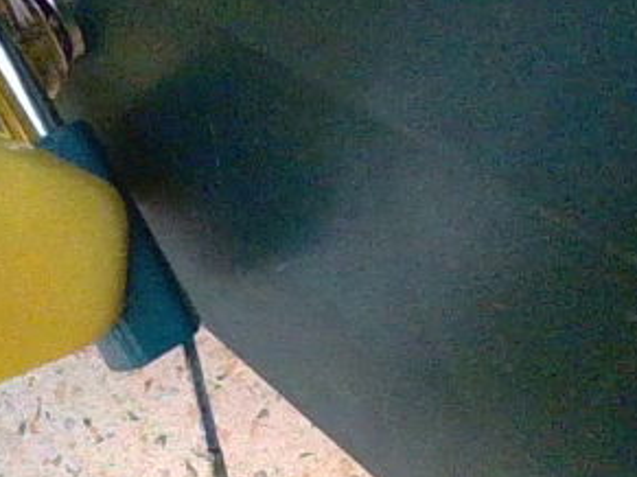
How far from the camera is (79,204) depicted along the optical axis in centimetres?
8.5

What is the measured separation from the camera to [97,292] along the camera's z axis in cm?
8.8

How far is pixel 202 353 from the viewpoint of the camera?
6.77 inches

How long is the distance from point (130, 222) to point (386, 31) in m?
0.050

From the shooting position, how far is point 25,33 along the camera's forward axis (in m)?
0.100

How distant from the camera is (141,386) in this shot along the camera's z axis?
0.175 m

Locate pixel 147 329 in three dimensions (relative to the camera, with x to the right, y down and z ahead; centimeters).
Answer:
(-2.0, 1.1, 9.7)

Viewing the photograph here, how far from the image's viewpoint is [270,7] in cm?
6.1

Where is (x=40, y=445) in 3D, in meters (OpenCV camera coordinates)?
(-0.060, 0.045, 0.178)

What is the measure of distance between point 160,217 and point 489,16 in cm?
8.0

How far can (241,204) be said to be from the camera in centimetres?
9.6

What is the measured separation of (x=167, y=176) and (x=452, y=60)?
0.206ft

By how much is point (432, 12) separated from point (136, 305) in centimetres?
5.8

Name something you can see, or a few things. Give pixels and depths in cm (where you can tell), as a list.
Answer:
- thin key [213, 440]
- padlock [152, 309]: 9.7 cm

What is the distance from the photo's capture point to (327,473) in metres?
0.153
